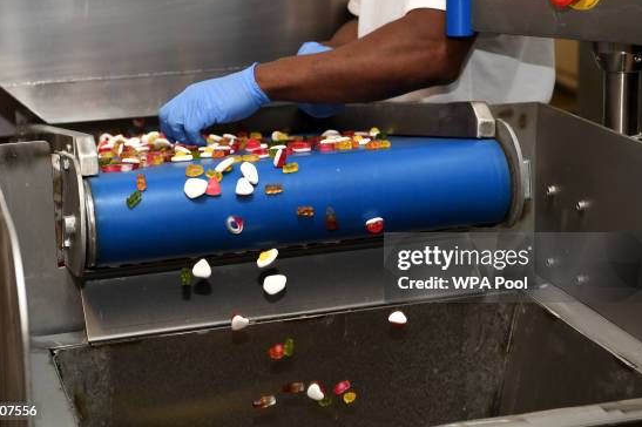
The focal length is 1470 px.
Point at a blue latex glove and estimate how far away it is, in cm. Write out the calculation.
Position in the image: (211, 106)
Endpoints: (161, 128), (257, 85)
Size in the image = sqrt((257 - 161)^2 + (128 - 85)^2) = 105 px
Physical size: about 13.7 cm
Depth = focal length * physical size / size in the image = 1470 * 13.7 / 105 = 191.8 cm
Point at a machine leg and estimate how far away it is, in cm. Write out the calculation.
Position in the image: (621, 83)
Endpoints: (620, 43), (623, 134)
Size in the image = sqrt((623 - 620)^2 + (134 - 43)^2) = 91 px
Physical size: about 10.7 cm
Depth = focal length * physical size / size in the image = 1470 * 10.7 / 91 = 172.8 cm
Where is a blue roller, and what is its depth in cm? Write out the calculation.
Position in the image: (319, 187)
Endpoints: (98, 225), (509, 176)
Size in the image = sqrt((509 - 98)^2 + (225 - 176)^2) = 414 px
Physical size: about 48.0 cm
Depth = focal length * physical size / size in the image = 1470 * 48.0 / 414 = 170.4 cm
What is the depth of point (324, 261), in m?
1.801
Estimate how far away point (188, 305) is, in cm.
171.9
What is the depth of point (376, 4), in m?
2.149
